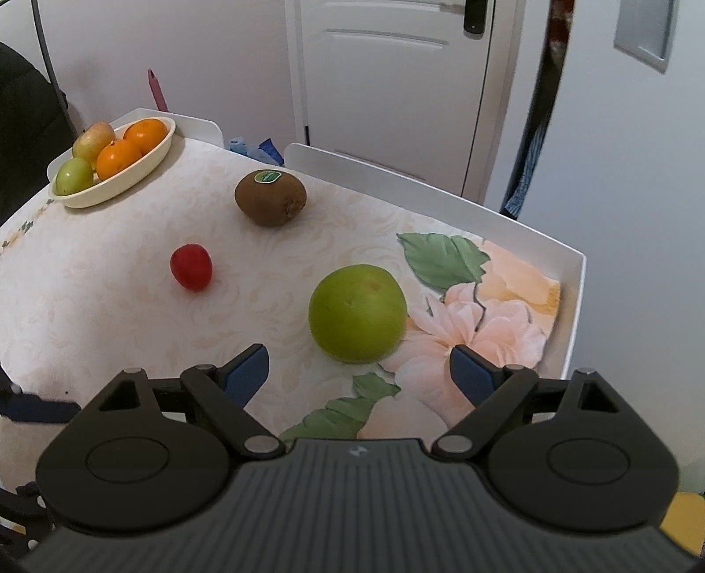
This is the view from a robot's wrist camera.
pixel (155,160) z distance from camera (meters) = 0.313
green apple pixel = (357,313)
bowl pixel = (146,169)
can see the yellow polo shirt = no
